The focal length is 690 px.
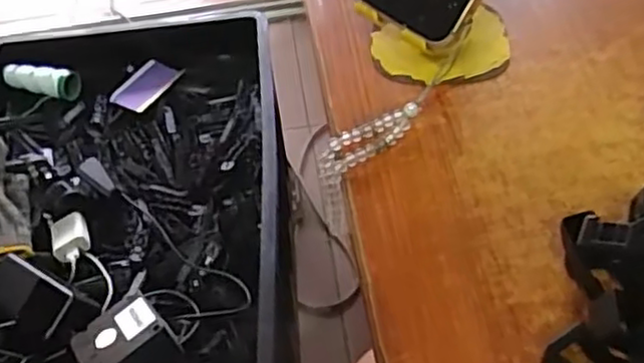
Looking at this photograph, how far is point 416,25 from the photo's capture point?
1.353 ft

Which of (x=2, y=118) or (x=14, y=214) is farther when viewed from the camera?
(x=2, y=118)

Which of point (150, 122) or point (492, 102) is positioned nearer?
point (492, 102)

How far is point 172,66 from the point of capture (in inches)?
39.65

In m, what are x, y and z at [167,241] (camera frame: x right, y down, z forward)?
(-0.181, 0.070, 0.804)

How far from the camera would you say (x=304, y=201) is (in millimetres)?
1166

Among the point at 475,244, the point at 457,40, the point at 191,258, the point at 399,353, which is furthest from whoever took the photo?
the point at 191,258

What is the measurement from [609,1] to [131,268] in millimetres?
564

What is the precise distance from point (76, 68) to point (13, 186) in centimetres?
24.9

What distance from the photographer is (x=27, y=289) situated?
2.346 ft

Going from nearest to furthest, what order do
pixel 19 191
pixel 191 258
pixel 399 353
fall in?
pixel 399 353
pixel 191 258
pixel 19 191

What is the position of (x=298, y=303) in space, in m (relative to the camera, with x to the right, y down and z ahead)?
(-0.035, 0.181, 1.025)

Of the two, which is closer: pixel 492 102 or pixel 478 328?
pixel 478 328

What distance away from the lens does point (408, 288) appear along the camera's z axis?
0.344m

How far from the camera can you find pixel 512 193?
38.0 cm

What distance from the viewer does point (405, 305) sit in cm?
33.7

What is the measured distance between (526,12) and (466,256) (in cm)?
22.9

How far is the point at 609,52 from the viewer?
0.458 meters

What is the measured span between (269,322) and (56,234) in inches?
12.29

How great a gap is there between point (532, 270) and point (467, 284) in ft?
0.111

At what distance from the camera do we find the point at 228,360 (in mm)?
703

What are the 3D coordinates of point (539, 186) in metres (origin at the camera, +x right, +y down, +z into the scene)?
(0.120, 0.002, 0.381)

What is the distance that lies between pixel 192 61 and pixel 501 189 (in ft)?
2.390
